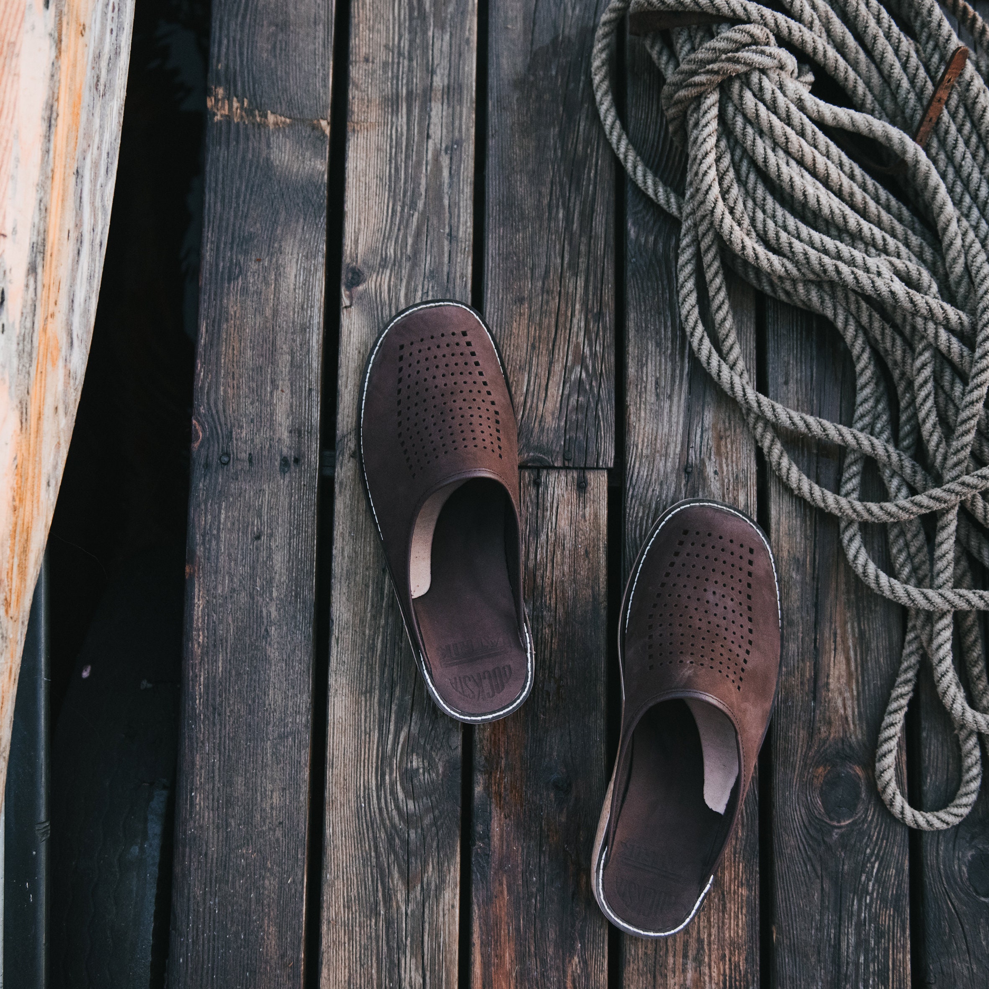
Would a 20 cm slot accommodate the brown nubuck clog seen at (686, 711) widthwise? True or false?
True.
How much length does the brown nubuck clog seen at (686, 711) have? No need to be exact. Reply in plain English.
It comes to about 28 cm.
